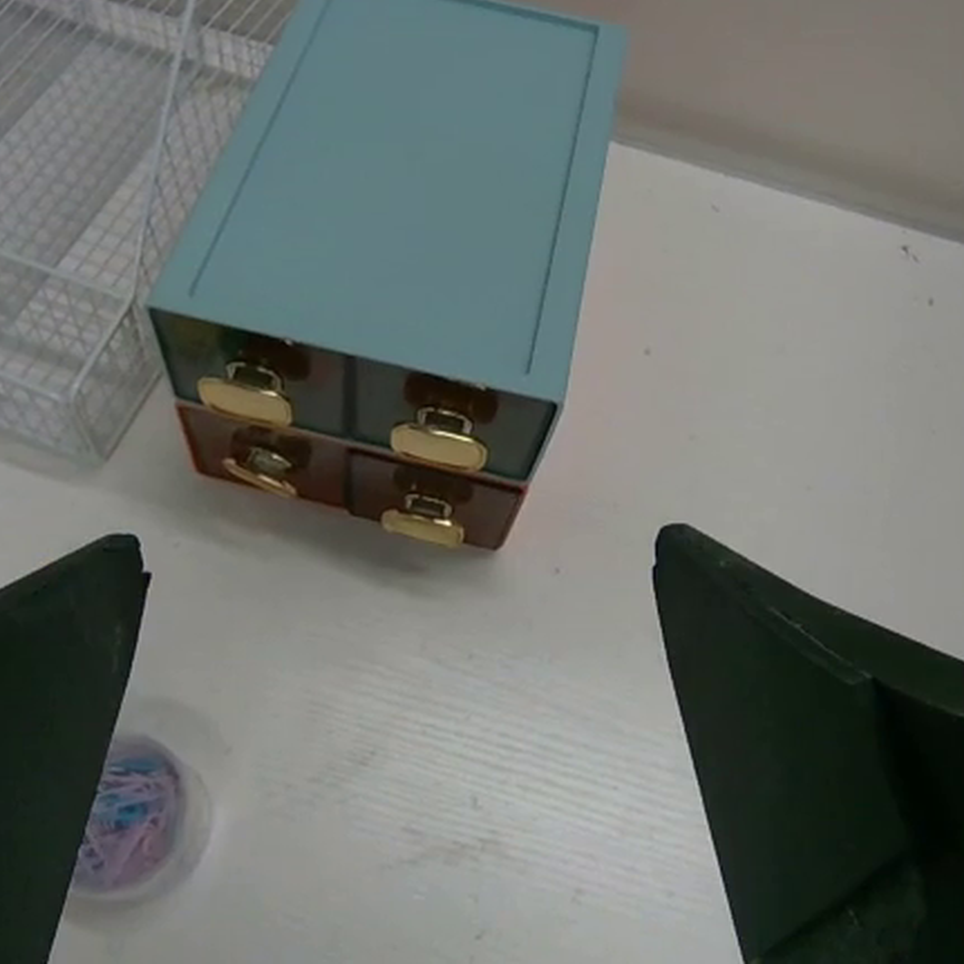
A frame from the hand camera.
[request] If I wanted my jaws lined up with the cup at (130, 804), how far would I slide sideways?
Options: left 11 cm | right 11 cm
[reply] left 11 cm
[request] How far forward must the end effector still travel before its fingertips draw level with the cup at (130, 804)?
Options: 9 cm | 4 cm | 3 cm | 6 cm
[reply] 3 cm
